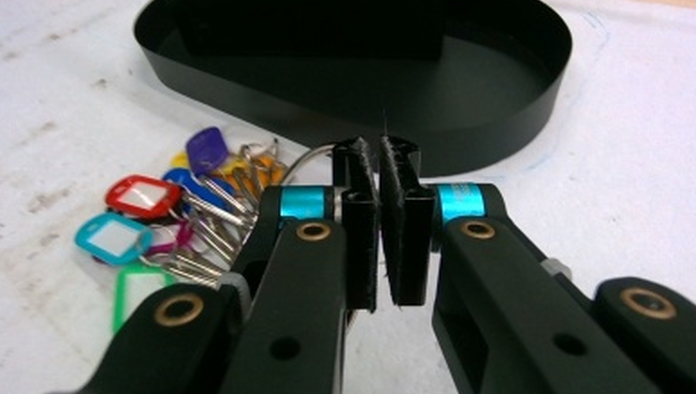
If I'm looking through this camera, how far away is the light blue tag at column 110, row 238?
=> Maybe 7.0 inches.
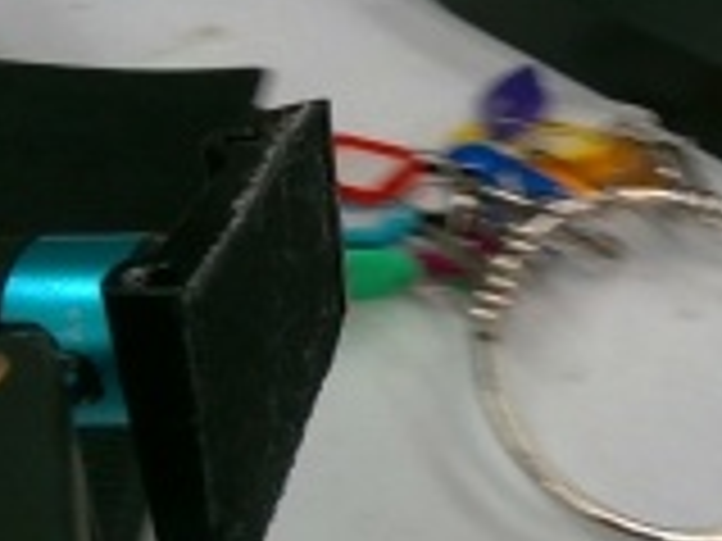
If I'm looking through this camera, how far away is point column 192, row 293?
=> Maybe 3.0 inches.
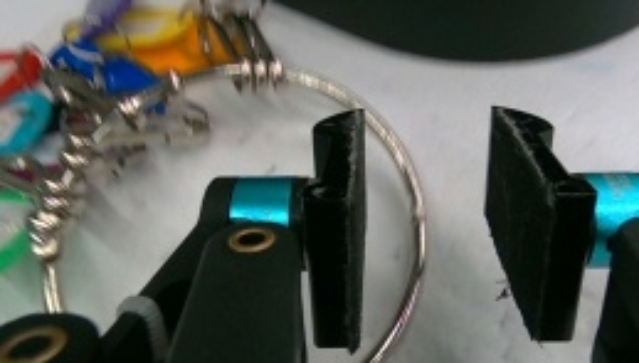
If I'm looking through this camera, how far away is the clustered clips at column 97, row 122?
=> Maybe 5.5 inches.
